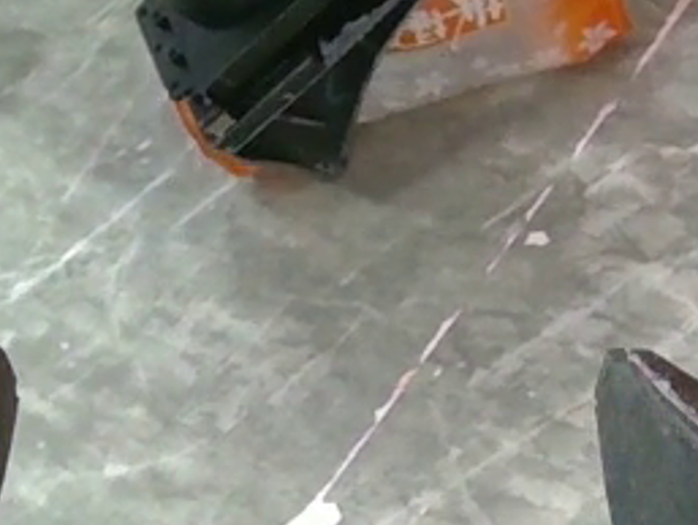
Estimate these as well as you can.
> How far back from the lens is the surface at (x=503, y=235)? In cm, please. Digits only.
43.6
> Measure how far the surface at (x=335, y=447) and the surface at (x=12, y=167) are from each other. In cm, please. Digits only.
25.1
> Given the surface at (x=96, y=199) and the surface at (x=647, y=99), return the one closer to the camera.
surface at (x=647, y=99)
